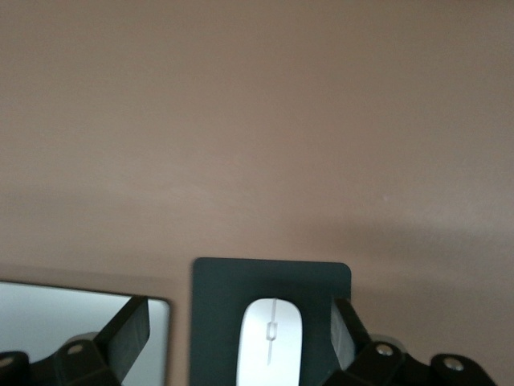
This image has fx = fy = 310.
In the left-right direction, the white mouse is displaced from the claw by 0.8in right.
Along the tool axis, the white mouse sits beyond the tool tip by 4.9in.
